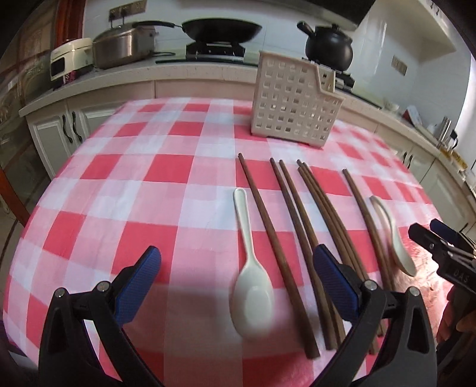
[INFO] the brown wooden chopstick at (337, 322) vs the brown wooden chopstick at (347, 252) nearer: the brown wooden chopstick at (337, 322)
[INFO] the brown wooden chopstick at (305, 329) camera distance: 109 mm
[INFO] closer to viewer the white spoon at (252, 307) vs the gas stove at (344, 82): the white spoon
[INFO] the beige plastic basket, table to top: 137 mm
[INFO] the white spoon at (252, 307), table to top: 20 mm
